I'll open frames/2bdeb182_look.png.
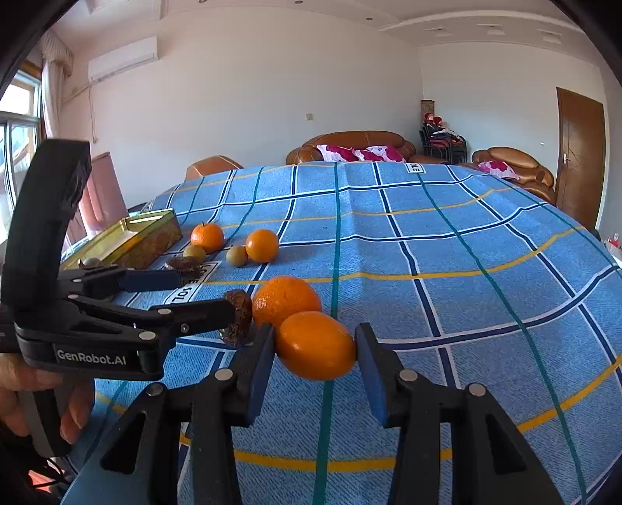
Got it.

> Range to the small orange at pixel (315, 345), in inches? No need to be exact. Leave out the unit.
4
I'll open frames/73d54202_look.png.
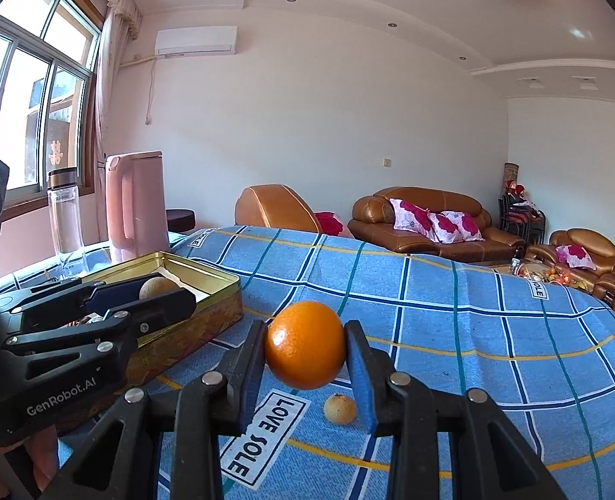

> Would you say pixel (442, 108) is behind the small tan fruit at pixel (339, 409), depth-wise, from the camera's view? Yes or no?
yes
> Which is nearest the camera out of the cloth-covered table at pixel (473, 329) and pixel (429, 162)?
cloth-covered table at pixel (473, 329)
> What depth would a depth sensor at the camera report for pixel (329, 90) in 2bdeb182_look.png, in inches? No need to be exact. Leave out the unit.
97
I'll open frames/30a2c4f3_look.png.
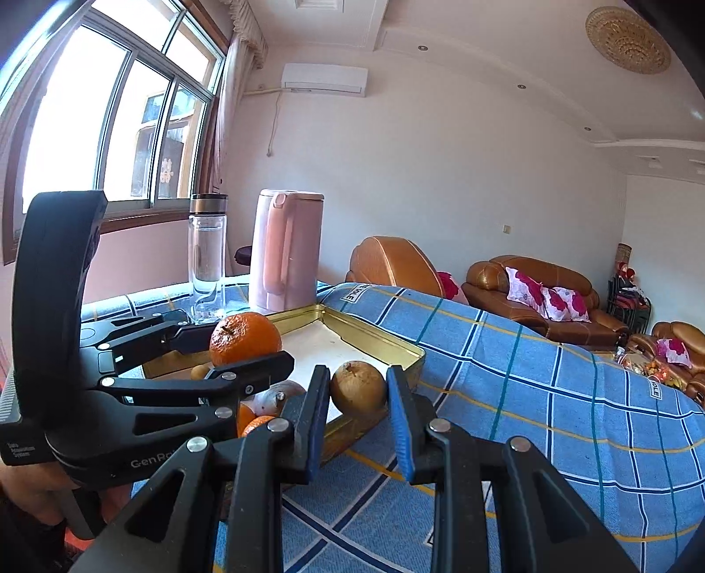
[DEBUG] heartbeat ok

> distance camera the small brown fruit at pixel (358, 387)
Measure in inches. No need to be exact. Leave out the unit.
4
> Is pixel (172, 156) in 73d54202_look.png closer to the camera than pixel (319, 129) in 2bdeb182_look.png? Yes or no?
yes
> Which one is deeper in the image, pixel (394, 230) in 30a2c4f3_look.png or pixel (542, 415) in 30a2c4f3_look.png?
pixel (394, 230) in 30a2c4f3_look.png
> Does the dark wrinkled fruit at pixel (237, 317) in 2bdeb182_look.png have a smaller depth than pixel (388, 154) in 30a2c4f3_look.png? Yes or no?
yes
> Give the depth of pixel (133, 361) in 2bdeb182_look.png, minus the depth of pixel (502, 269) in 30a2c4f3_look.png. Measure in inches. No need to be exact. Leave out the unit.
-89
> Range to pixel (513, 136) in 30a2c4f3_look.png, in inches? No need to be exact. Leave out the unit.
85
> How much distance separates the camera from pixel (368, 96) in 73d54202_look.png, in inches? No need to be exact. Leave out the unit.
98
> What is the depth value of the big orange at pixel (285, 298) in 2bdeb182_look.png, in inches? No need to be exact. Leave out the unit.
6
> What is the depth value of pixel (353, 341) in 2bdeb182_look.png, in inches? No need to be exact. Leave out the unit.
4
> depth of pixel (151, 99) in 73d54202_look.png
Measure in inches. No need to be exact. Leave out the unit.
75
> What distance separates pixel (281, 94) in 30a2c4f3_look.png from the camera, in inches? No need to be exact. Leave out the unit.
77
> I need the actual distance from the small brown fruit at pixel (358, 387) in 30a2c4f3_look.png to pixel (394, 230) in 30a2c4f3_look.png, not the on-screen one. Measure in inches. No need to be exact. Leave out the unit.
99
